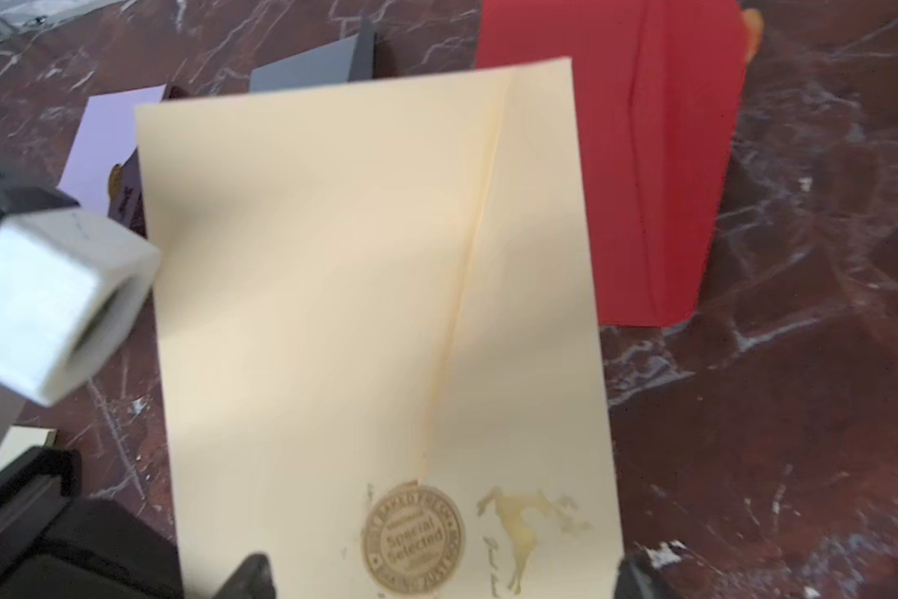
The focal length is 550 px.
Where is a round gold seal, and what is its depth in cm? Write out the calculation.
Position in the image: (411, 540)
Edge pixels: (362, 539), (463, 539)
Span in the image = 463 - 362 = 101 px
Actual span: about 2.5 cm
Depth = focal length * actual span / span in the image = 550 * 2.5 / 101 = 13.6 cm
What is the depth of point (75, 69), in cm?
54.6
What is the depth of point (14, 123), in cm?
56.3
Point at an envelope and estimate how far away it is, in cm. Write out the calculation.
Position in the image: (378, 335)
Edge pixels: (169, 448), (604, 402)
Span in the image = sqrt((604 - 169)^2 + (448 - 402)^2) = 437 px
Actual span: about 10.9 cm
Depth = focal length * actual span / span in the image = 550 * 10.9 / 437 = 13.7 cm
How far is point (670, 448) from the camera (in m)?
0.24
